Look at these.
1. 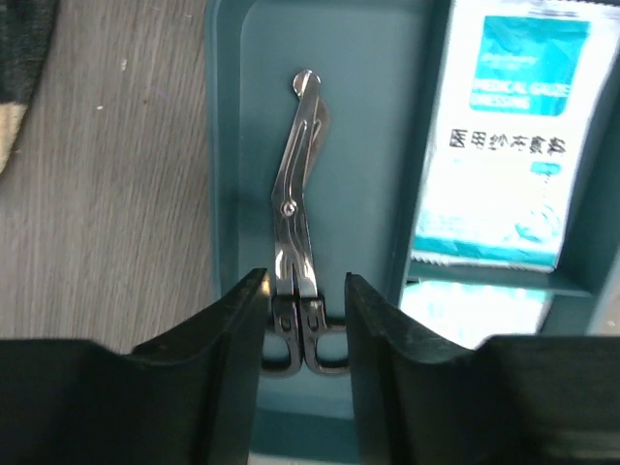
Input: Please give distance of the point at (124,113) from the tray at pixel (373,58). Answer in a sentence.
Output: The distance from the point at (124,113) to the tray at pixel (373,58) is 10.6cm.
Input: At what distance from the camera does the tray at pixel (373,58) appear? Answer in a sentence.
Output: The camera is separated from the tray at pixel (373,58) by 14.6cm.
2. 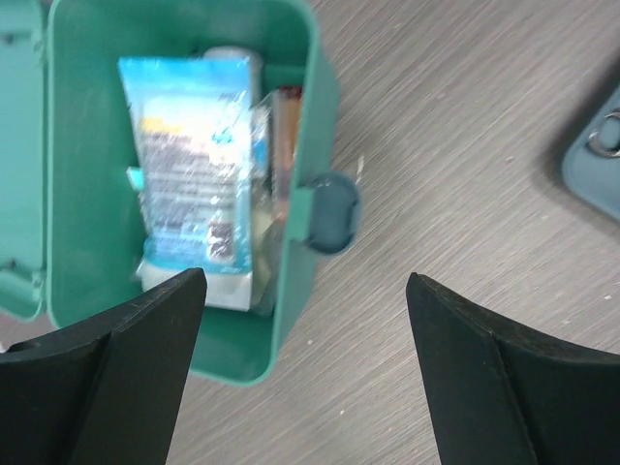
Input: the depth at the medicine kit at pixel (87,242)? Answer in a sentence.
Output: The photo places the medicine kit at pixel (87,242) at a depth of 26.6cm.
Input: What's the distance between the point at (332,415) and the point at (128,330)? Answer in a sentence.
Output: The segment joining the point at (332,415) and the point at (128,330) has a length of 31.0cm.
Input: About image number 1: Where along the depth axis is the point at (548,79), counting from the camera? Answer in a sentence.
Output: From the look of it, the point at (548,79) is 13.5cm from the camera.
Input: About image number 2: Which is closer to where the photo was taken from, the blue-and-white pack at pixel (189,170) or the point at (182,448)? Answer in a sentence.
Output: Checking the blue-and-white pack at pixel (189,170) against the point at (182,448), the one with less depth is the blue-and-white pack at pixel (189,170).
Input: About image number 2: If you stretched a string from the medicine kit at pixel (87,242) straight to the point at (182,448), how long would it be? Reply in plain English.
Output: Straight-line distance, the medicine kit at pixel (87,242) to the point at (182,448): 25.4cm.
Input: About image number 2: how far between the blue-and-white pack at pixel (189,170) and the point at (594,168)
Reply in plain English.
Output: Straight-line distance, the blue-and-white pack at pixel (189,170) to the point at (594,168): 29.3cm.
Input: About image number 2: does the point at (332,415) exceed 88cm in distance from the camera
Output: No.
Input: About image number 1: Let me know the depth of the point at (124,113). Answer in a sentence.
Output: Relative to the camera, the point at (124,113) sits at a depth of 16.1cm.
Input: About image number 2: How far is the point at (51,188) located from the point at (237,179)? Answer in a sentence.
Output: The point at (51,188) and the point at (237,179) sit about 11.5cm from each other.
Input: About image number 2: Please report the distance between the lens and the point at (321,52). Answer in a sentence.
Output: The distance between the lens and the point at (321,52) is 20.0cm.
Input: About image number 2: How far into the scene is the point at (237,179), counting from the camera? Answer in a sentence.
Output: Looking through the camera, the point at (237,179) is about 26.4cm away.
